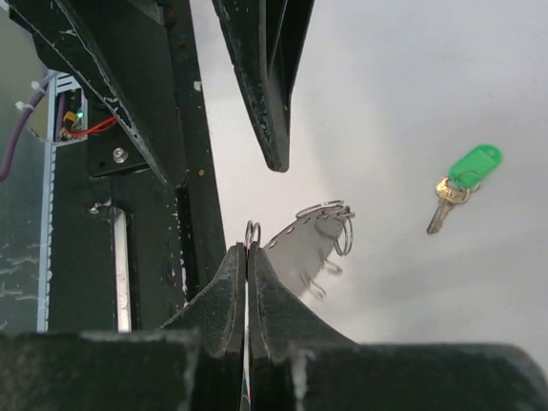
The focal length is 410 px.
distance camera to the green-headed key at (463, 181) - 34 centimetres
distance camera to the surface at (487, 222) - 32 centimetres
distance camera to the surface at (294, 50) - 15 centimetres
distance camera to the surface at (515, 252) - 31 centimetres
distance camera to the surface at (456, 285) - 31 centimetres
